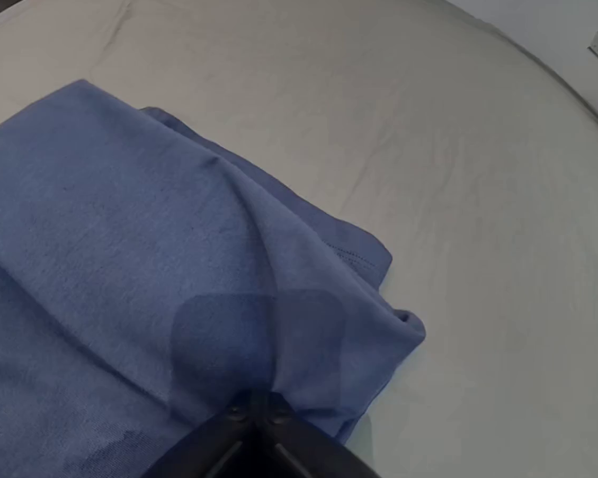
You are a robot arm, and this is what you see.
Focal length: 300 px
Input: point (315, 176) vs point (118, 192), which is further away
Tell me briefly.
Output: Point (315, 176) sits farther back.
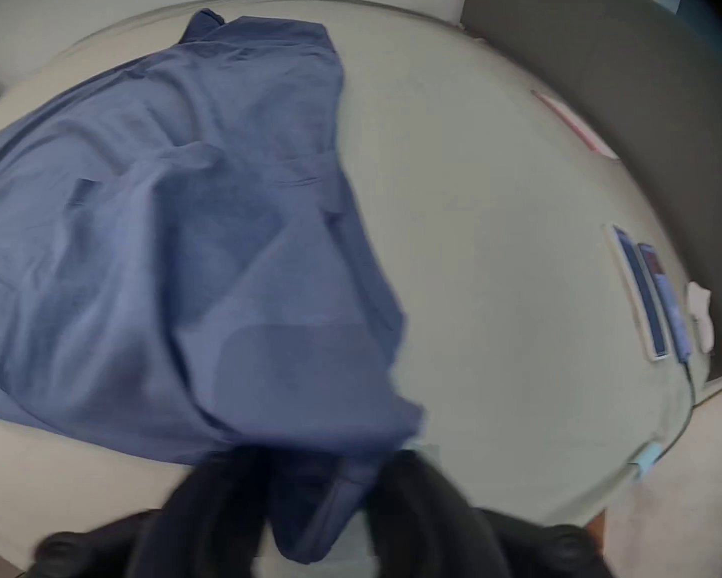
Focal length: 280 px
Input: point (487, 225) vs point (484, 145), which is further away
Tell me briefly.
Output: Point (484, 145) sits farther back.
